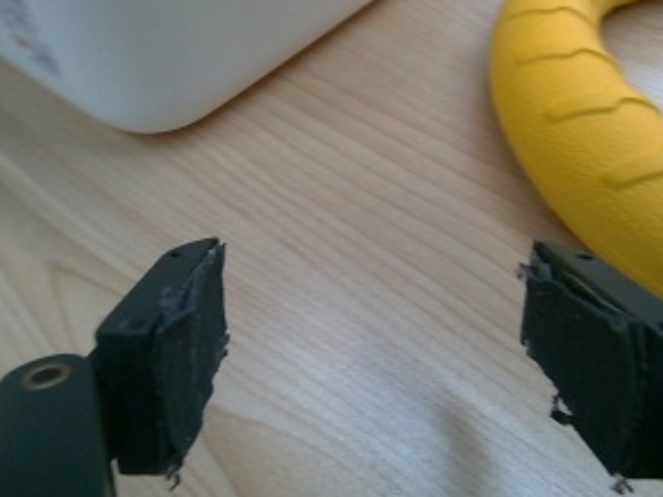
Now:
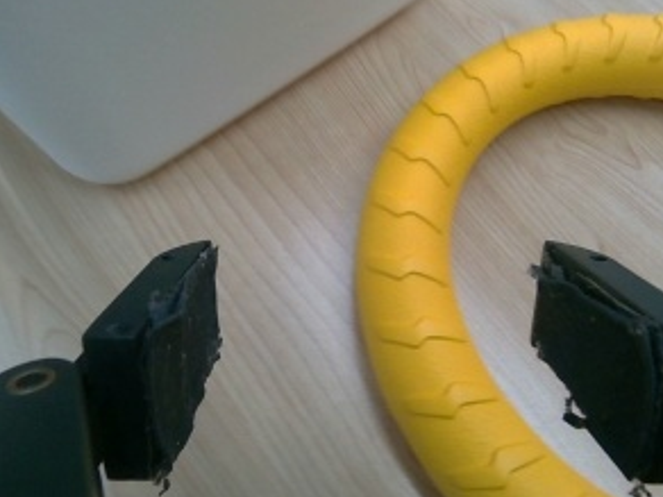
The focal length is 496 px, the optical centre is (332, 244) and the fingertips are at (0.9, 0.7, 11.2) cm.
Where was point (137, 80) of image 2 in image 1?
out of view
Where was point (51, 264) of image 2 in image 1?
[88, 238]
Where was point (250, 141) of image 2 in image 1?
[316, 79]
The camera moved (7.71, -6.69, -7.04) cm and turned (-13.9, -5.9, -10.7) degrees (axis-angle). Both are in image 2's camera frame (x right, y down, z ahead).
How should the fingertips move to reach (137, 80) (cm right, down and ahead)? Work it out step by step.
Match in image 1: out of view, so can't triangulate
Estimated depth ≈ 20.1 cm
Right of the camera = (x - centre x) × depth / focal length = (137 - 332) × 20.1 / 496 = -7.9 cm
Down from the camera = (y - centre y) × depth / focal length = (80 - 244) × 20.1 / 496 = -6.6 cm
Offset = (right, down, depth) - fingertips = (-7.9, -6.6, 20.1) - (0.9, 0.7, 11.2) = (-8.8, -7.3, 8.9) cm
Between the fingers? no
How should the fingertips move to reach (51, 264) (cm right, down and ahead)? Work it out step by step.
Match in image 1: (88, 238)
Lens distortion: small
With the camera's turn undone = (88, 238) rotated by (13.9, 5.9, 10.7) degrees = (156, 77)
Disparity in y = 77 - 264 = -187 px
Pixels from centre = 77 - 244 = -167 px
Depth = (focal length × move down - pixels from centre × move ahead) / disparity = (496 × (-6.69) - (-167) × (-7.04)) / (-187) = (-3318.24 - 1175.68) / (-187) = -4493.92 / (-187) = 24.0 cm
Right of the camera = (x - centre x) × depth / focal length = (51 - 332) × 24.0 / 496 = -13.6 cm
Down from the camera = (y - centre y) × depth / focal length = (264 - 244) × 24.0 / 496 = 1.0 cm
Offset = (right, down, depth) - fingertips = (-13.6, 1.0, 24.0) - (0.9, 0.7, 11.2) = (-14.5, 0.3, 12.8) cm
Between the fingers? no
